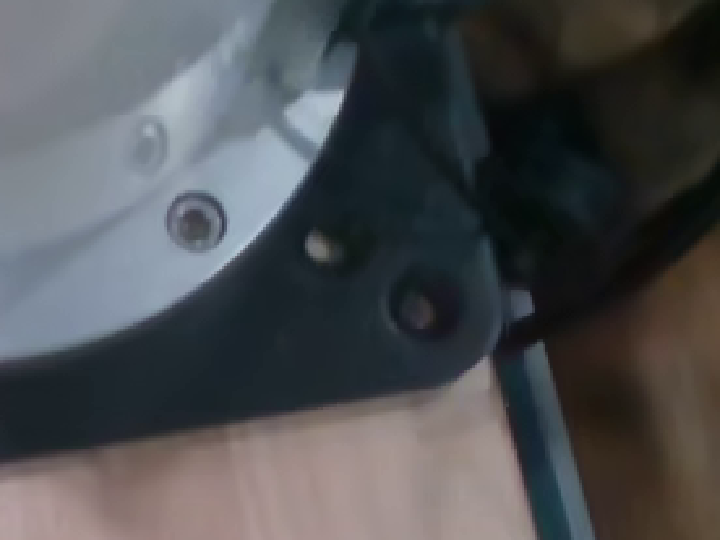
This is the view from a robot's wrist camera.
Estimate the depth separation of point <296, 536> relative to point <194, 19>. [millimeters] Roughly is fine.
52 mm

